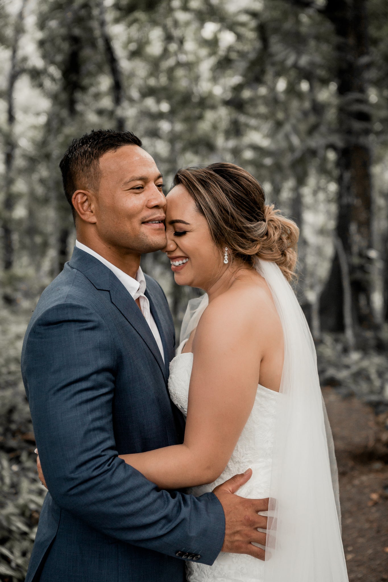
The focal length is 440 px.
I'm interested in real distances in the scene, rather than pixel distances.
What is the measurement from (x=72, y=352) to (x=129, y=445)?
20.9 inches

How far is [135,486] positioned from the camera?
5.35ft

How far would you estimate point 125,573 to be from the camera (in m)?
1.78

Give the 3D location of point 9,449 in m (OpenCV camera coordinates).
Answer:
(-2.00, 1.72, 4.81)

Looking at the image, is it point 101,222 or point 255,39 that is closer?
point 101,222

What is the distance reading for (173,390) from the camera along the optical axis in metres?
2.13

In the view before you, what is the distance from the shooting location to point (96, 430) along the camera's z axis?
158 centimetres

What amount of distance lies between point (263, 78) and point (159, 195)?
28.1 ft

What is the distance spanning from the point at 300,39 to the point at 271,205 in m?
7.61

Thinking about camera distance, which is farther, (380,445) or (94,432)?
(380,445)

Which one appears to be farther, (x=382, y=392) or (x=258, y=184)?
(x=382, y=392)

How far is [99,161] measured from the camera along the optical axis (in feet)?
7.08

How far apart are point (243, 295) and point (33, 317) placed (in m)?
0.94

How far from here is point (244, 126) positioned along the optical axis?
11156 mm

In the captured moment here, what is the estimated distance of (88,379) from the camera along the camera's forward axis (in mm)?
1602

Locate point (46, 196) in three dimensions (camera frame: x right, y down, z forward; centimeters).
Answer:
(-393, -250, 1178)

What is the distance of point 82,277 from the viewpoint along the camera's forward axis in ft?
6.31

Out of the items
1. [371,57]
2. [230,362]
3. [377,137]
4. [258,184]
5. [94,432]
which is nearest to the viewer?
[94,432]

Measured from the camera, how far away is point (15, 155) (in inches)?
595

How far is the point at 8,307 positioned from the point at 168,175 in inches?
324

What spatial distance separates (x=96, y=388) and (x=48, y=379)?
17 centimetres

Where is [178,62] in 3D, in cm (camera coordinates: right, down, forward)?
(-36, -514, 998)

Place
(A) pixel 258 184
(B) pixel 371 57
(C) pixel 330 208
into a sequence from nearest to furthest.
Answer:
(A) pixel 258 184, (B) pixel 371 57, (C) pixel 330 208
